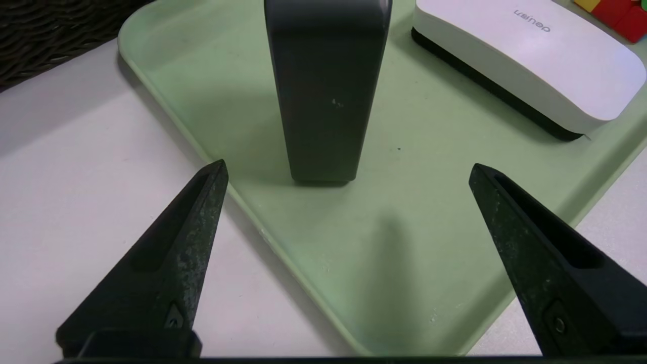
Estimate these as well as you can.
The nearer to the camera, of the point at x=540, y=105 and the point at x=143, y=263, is the point at x=143, y=263.
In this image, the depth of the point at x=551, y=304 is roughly 7.9 cm.
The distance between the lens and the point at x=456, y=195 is 16.8 cm.
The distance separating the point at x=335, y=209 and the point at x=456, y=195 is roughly 6.3 cm.
